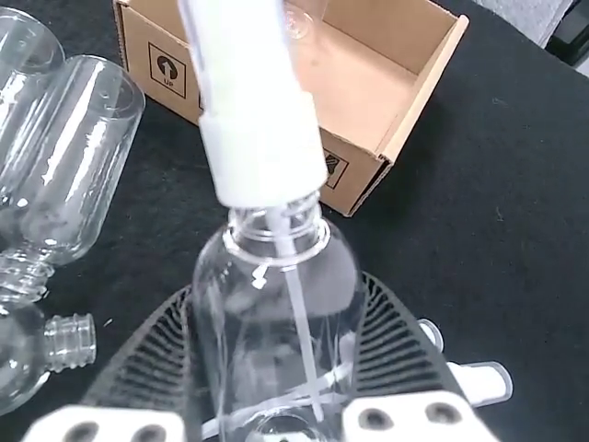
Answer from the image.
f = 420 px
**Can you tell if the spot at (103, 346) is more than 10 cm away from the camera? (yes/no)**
Yes

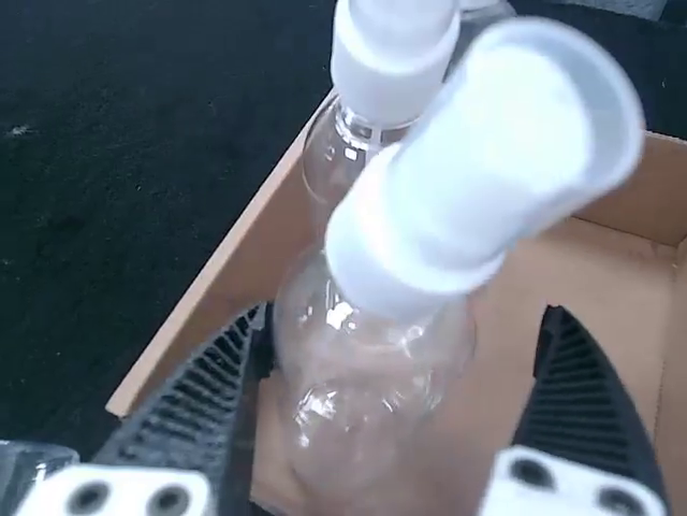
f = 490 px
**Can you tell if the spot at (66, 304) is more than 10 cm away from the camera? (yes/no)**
Yes

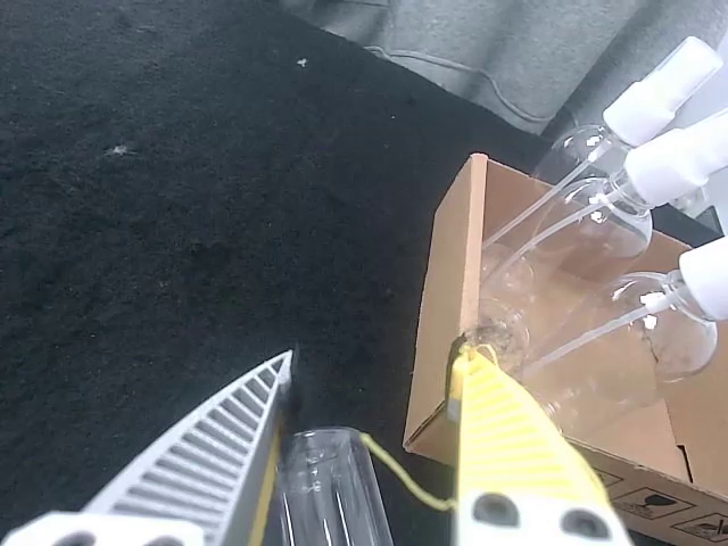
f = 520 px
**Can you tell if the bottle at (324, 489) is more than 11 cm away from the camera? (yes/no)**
Yes

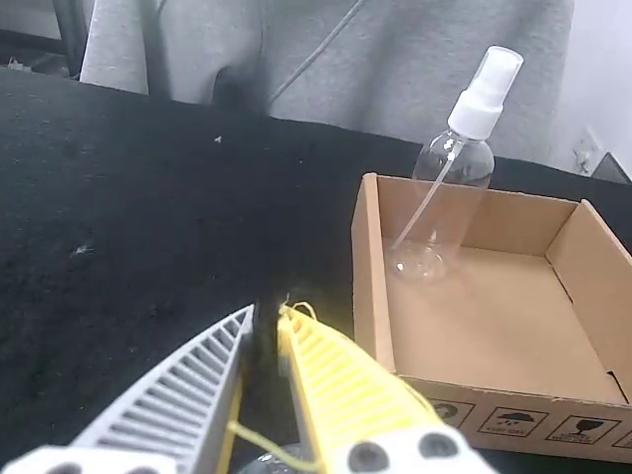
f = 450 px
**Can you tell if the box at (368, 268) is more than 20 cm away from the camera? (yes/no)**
Yes

